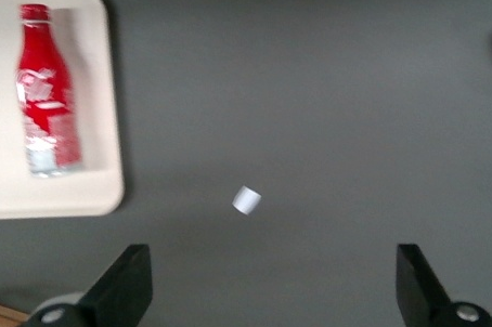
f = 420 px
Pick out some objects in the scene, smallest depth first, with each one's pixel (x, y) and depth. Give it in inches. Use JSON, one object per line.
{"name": "red bottle", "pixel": [43, 81], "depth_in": 17.9}
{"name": "small white cube", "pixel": [246, 199], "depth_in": 19.7}

